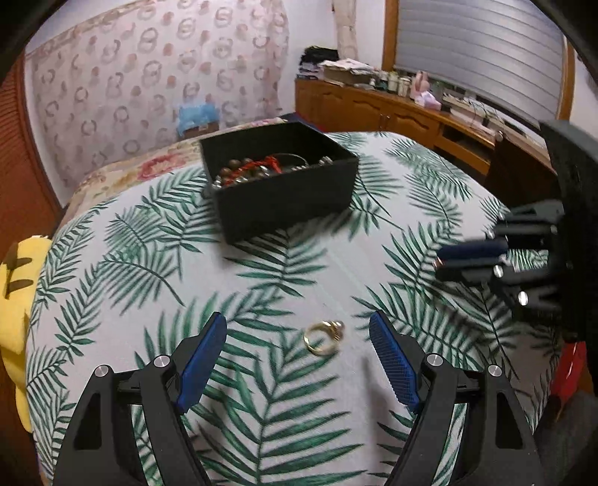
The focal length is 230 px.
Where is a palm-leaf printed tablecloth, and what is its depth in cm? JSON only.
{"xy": [262, 411], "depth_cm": 10.7}
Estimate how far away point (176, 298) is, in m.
0.154
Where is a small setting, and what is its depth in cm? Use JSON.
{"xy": [322, 337], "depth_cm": 13.9}
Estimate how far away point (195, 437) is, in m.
0.091
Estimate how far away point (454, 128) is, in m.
0.910
